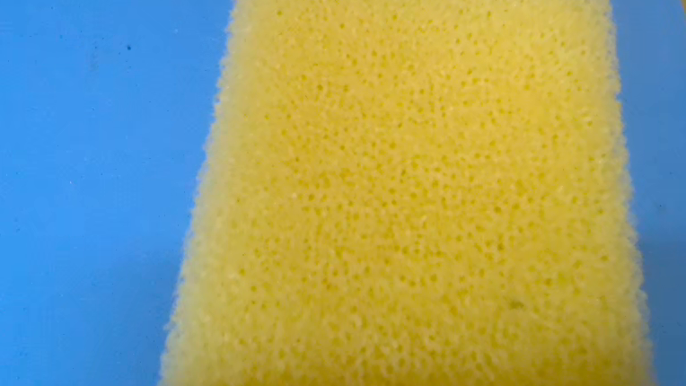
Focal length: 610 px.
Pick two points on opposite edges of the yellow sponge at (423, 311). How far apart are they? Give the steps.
Physical span ≈ 7.0 cm
Opposite edges: (175, 311), (642, 311)
Span in pixels = 642 - 175 = 467 px
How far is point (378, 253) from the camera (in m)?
0.093
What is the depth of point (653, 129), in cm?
13.3
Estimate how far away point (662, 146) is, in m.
0.132
